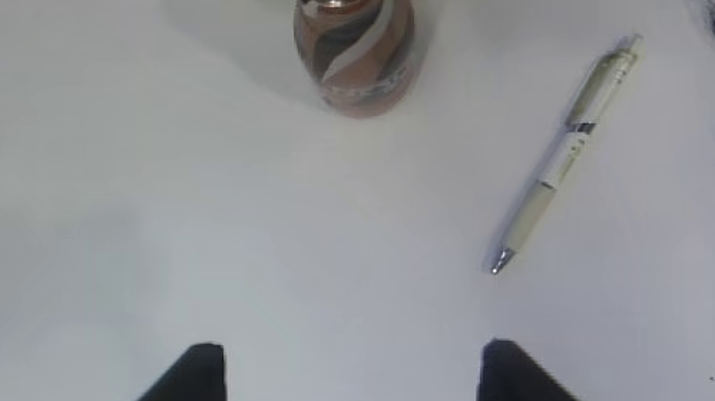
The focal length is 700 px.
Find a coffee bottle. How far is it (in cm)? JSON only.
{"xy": [354, 12], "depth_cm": 26.8}
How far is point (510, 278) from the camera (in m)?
0.377
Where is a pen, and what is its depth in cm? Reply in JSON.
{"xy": [609, 73], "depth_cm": 37.4}
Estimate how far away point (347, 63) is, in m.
0.307
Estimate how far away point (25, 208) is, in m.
0.410
